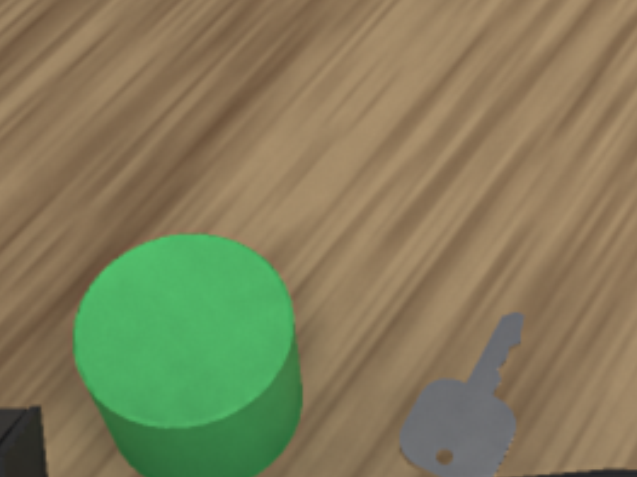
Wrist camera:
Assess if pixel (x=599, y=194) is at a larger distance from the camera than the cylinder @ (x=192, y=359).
yes
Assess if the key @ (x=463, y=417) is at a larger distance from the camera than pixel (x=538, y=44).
no
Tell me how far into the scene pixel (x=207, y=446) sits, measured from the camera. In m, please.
0.231m
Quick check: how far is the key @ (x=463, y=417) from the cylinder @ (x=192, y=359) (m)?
0.070m
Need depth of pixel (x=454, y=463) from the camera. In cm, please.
25.2cm
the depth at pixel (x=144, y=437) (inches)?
9.0in
